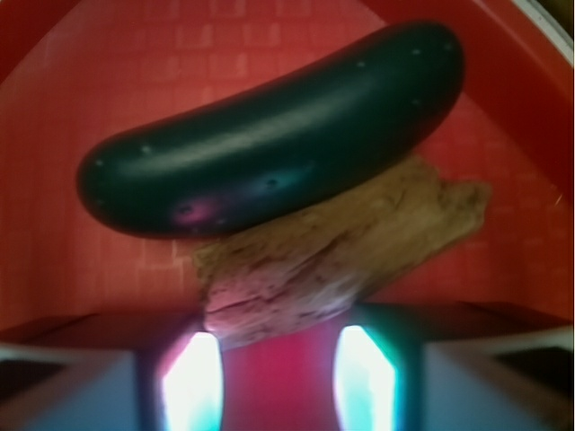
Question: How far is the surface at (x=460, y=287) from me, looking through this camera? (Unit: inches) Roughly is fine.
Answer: 3

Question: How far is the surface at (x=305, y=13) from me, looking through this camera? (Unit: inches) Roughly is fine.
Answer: 3

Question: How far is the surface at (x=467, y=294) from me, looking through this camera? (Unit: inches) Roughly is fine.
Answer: 3

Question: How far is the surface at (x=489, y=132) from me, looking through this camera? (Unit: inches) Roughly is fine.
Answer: 3

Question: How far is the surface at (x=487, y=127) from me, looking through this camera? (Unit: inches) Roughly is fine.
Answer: 3

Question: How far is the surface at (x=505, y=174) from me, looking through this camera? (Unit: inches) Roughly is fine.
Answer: 3

